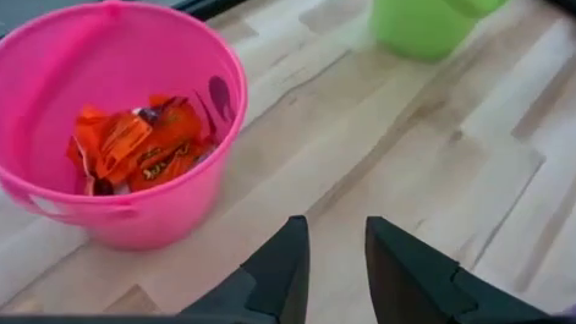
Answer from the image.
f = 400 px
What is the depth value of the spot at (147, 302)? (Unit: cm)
about 27.3 cm
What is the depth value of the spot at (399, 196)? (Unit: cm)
about 34.9 cm
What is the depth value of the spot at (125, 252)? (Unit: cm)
about 28.9 cm
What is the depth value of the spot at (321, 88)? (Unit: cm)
about 40.3 cm
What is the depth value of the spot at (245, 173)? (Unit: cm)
about 33.9 cm
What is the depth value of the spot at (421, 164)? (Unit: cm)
about 37.1 cm
